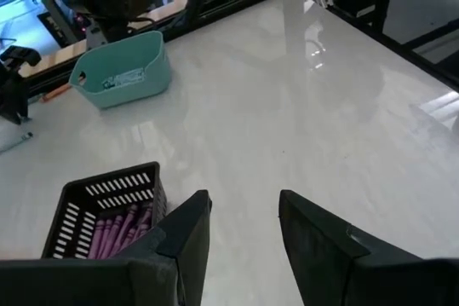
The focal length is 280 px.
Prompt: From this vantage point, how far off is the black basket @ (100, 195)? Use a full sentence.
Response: The camera sees the black basket @ (100, 195) at a depth of 32 centimeters.

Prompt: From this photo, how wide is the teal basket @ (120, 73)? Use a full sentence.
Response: The real width of the teal basket @ (120, 73) is roughly 16 centimeters.

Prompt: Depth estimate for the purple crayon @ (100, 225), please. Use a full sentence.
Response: From the lens, the purple crayon @ (100, 225) is about 31 centimeters away.

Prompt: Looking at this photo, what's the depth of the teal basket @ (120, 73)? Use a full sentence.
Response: The teal basket @ (120, 73) is at a depth of 52 centimeters.

